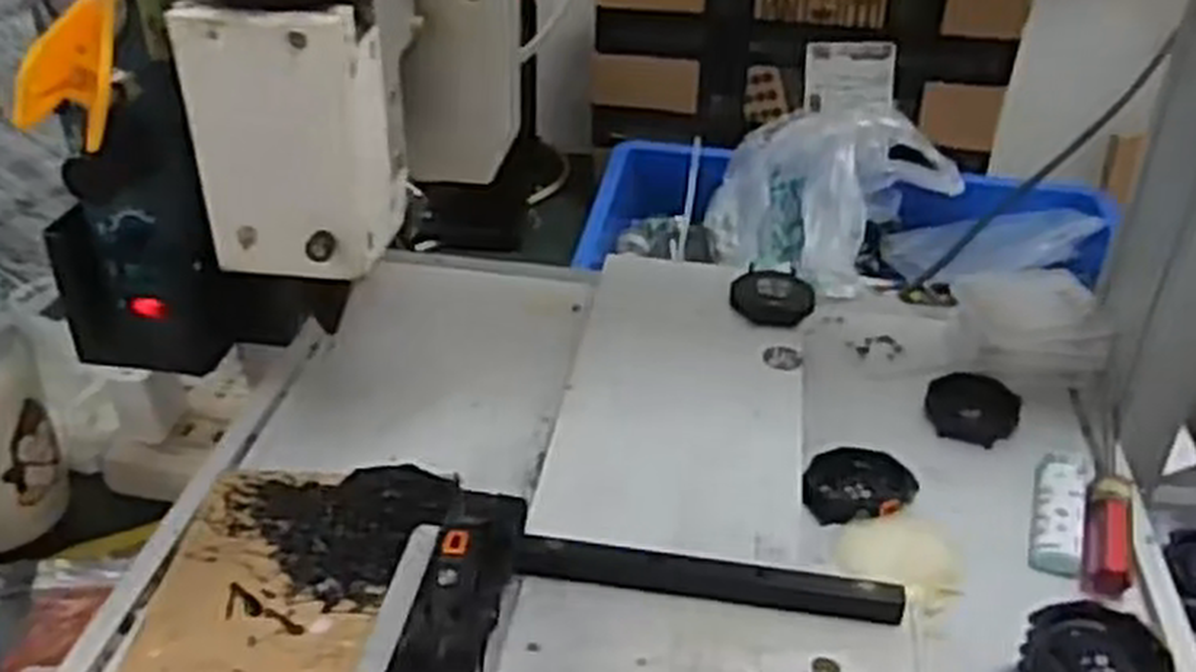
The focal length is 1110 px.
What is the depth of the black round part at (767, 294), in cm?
63.5
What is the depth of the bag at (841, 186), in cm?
92.5
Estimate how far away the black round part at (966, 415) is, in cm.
59.2
